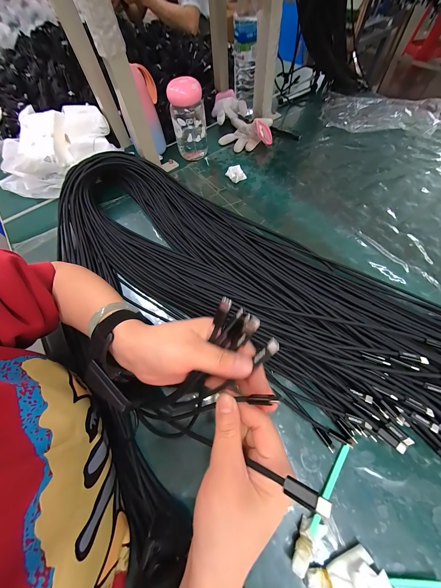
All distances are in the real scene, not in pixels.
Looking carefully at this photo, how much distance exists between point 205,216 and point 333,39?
616 millimetres

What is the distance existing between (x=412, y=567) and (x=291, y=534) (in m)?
0.109

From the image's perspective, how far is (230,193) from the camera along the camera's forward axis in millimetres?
459

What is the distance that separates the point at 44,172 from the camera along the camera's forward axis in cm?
46.6

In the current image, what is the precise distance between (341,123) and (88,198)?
2.053 feet

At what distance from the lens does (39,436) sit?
17.5 cm

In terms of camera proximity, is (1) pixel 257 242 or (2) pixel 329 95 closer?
(1) pixel 257 242

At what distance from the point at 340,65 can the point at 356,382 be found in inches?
34.46

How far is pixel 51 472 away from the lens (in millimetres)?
162

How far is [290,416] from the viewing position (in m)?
0.256

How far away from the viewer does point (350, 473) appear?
8.97 inches

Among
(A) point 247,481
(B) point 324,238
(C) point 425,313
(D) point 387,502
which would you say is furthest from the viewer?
(B) point 324,238

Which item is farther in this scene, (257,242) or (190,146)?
(190,146)

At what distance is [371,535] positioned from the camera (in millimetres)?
207

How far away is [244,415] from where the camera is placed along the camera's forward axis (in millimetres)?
167

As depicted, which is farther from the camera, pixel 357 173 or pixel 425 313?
pixel 357 173

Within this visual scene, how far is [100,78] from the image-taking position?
16.23 inches

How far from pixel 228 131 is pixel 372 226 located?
0.416m

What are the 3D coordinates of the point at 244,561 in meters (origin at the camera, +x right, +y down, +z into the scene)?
(0.015, 0.164, 0.130)

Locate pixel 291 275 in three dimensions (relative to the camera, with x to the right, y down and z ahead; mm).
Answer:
(109, -28, 326)

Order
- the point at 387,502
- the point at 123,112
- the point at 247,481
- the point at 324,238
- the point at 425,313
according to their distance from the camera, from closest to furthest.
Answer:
the point at 247,481, the point at 387,502, the point at 425,313, the point at 324,238, the point at 123,112

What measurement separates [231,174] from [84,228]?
31.4cm

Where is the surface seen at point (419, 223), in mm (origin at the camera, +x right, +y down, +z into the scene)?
(361, -127, 383)
